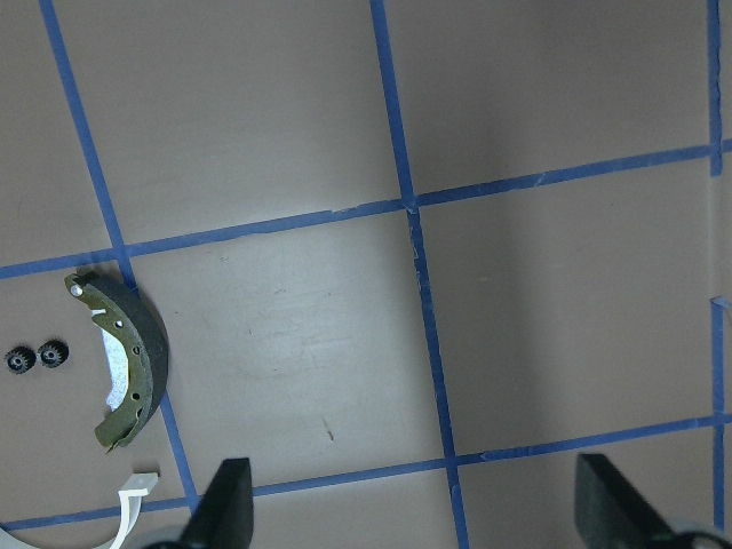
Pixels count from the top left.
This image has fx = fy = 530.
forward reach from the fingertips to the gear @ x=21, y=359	28.0 centimeters
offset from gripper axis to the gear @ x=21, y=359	left: 30.8 centimeters / down: 4.5 centimeters
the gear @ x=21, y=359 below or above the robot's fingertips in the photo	above
